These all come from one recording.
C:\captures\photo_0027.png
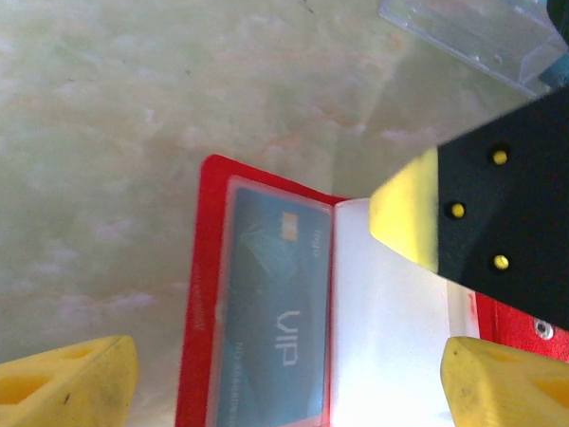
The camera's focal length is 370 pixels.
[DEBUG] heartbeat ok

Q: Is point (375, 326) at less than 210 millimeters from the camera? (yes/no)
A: yes
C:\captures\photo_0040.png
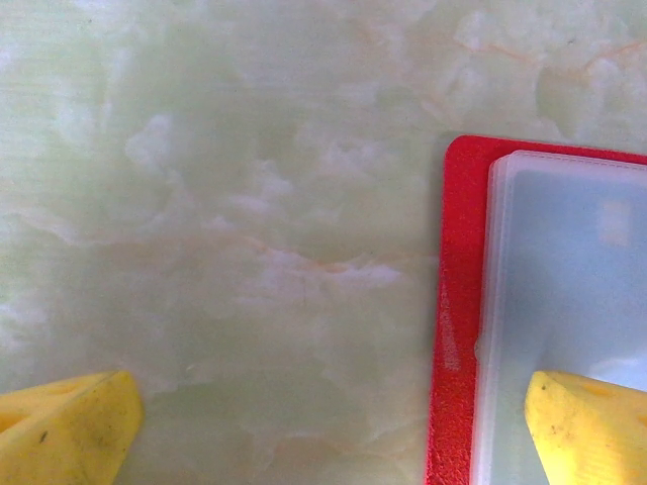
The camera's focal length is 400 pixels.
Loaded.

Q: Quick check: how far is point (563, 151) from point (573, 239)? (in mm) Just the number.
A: 25
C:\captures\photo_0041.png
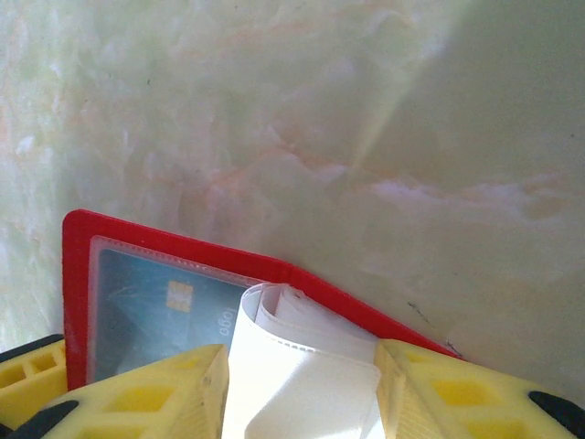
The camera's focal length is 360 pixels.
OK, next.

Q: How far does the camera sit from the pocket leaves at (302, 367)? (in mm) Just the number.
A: 88
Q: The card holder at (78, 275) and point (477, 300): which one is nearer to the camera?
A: point (477, 300)
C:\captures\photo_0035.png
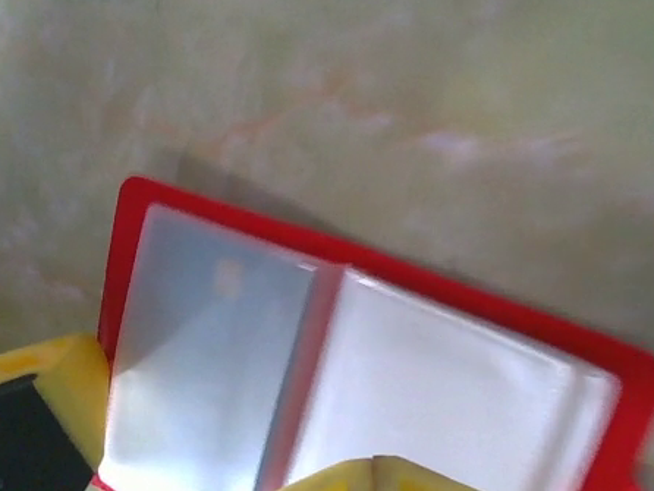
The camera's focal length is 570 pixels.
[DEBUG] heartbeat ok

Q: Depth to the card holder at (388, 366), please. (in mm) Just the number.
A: 152
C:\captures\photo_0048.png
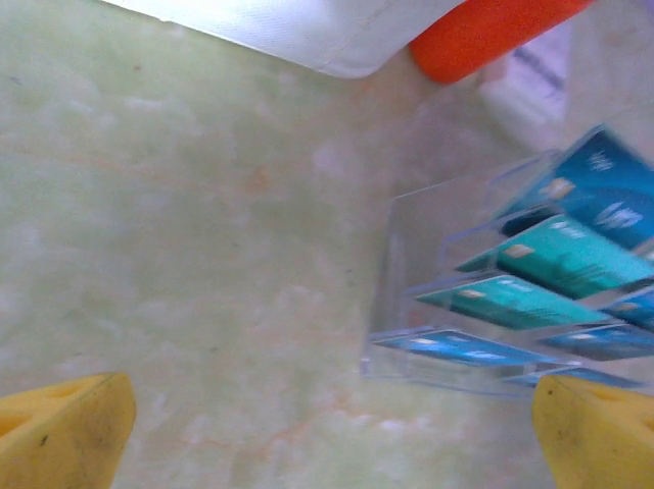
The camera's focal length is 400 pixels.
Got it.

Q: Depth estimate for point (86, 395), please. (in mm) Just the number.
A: 77
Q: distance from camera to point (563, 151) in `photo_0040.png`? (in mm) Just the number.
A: 109
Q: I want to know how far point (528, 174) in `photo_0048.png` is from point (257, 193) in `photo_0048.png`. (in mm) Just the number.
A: 120
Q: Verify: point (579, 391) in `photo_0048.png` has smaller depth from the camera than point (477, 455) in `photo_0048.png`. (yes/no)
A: yes
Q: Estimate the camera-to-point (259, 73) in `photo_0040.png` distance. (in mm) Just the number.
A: 104
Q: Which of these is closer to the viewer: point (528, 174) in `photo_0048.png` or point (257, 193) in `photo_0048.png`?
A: point (528, 174) in `photo_0048.png`
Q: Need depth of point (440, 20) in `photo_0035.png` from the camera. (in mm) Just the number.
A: 147
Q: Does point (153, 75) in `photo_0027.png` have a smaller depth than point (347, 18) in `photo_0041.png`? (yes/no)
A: no
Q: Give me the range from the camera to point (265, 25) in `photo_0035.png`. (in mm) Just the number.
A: 172
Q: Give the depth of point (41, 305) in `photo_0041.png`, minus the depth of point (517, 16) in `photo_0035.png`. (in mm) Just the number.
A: 106
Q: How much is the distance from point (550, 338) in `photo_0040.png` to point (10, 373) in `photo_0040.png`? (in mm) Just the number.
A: 132
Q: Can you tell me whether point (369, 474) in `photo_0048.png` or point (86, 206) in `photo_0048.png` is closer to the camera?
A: point (86, 206) in `photo_0048.png`
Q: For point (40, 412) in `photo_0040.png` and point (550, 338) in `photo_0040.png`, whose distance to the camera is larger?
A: point (550, 338) in `photo_0040.png`
